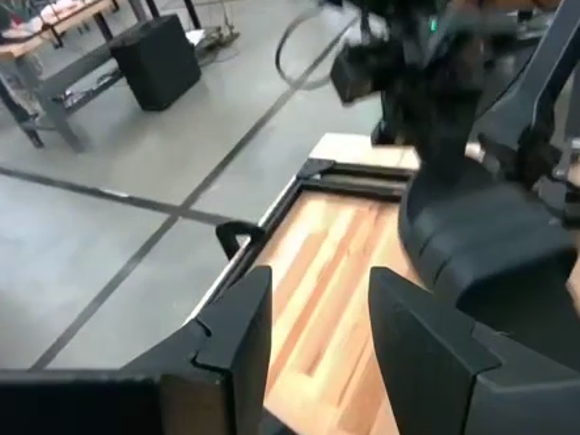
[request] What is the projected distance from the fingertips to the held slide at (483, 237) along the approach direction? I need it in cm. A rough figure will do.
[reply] Depth-wise, along the approach, the held slide at (483, 237) lies in front of the fingers by 17 centimetres.
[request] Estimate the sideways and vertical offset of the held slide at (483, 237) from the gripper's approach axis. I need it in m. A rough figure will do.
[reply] To line the gripper up with the held slide at (483, 237) in its own frame, it should move 0.12 metres right and 0.06 metres down.
